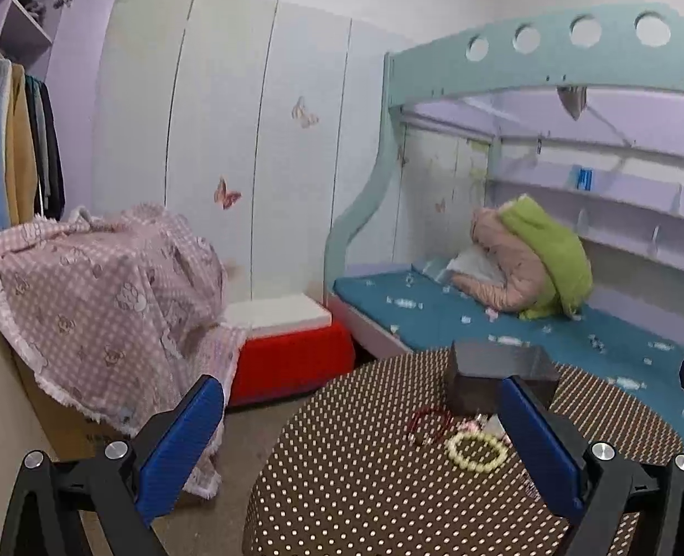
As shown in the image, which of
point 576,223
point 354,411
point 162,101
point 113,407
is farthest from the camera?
point 576,223

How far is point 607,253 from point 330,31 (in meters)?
1.841

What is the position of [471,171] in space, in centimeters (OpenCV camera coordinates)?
(81.8, -68.3, 199.1)

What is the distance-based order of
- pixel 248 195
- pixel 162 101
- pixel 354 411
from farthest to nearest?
pixel 248 195
pixel 162 101
pixel 354 411

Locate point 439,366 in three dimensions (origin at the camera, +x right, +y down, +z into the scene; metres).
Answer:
(0.153, 0.140, 0.510)

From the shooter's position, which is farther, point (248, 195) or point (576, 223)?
point (576, 223)

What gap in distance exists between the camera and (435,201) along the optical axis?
6.302 ft

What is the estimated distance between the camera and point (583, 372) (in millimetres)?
468

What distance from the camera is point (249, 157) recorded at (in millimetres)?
1393

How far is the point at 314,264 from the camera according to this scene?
5.547ft

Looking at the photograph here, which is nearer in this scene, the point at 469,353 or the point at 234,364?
the point at 469,353

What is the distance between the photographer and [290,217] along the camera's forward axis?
1.565m

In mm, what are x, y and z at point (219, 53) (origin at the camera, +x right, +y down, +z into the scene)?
(-541, -967, 1168)

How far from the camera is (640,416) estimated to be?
332 mm

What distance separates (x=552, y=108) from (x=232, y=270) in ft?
6.616

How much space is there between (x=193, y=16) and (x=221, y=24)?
0.140 m

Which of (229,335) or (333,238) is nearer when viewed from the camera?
(229,335)

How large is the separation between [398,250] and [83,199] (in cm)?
161.4

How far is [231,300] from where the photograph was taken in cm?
153.5

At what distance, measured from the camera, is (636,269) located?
1.265 meters

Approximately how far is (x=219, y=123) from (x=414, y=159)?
3.421 feet

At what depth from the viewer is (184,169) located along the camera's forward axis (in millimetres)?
1272

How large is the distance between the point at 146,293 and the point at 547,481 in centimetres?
75.8
